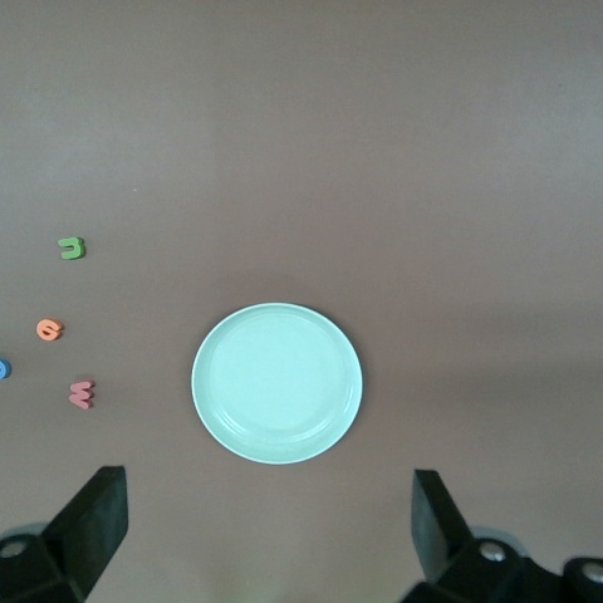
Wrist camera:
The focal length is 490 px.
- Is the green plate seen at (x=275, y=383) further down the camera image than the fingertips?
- No.
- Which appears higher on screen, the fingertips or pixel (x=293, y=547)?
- In the photo, the fingertips appear higher than pixel (x=293, y=547).
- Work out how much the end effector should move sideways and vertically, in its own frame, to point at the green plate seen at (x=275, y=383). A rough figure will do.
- Aligning the claw with the green plate seen at (x=275, y=383) in the gripper's own frame takes 2 cm to the left and 8 cm down.
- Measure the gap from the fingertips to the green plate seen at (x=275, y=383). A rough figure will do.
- Distance from the claw tips to the green plate seen at (x=275, y=383) is estimated at 42 cm.
